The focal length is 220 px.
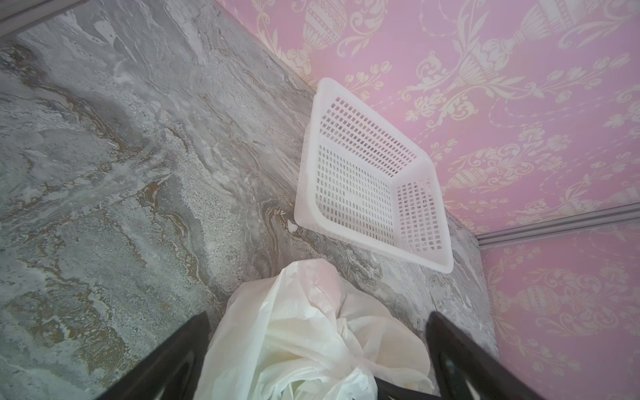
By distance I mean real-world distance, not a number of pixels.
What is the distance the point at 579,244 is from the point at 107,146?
1112 mm

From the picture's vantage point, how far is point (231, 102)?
0.38 meters

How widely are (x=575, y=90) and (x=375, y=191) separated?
1.385 ft

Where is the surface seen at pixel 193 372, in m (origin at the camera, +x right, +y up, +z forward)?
(-0.045, -0.059, 0.081)

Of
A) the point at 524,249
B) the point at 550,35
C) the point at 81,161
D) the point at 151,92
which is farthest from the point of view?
the point at 524,249

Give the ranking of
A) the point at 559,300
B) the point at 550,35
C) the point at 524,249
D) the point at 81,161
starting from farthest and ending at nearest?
the point at 524,249
the point at 559,300
the point at 550,35
the point at 81,161

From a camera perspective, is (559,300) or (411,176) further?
(559,300)

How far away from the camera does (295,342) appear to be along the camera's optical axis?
0.761 feet

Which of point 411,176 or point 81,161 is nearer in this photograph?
point 81,161

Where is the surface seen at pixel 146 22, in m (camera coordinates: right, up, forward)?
(-0.259, 0.246, 0.340)

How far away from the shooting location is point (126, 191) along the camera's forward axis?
257mm

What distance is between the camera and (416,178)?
0.55 metres

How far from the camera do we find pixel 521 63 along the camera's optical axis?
16.79 inches

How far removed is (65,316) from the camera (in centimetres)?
20.0

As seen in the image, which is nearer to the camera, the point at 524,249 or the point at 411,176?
the point at 411,176

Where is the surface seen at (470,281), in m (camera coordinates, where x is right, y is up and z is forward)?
(0.469, -0.245, 0.688)

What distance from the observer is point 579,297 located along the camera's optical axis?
0.62 meters

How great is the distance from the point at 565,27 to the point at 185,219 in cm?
65.6

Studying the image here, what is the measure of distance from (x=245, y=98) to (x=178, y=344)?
0.40 m

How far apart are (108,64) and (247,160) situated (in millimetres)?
203

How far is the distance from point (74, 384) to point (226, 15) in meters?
0.55

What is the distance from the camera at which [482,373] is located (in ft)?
0.21

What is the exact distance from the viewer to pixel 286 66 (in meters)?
0.51
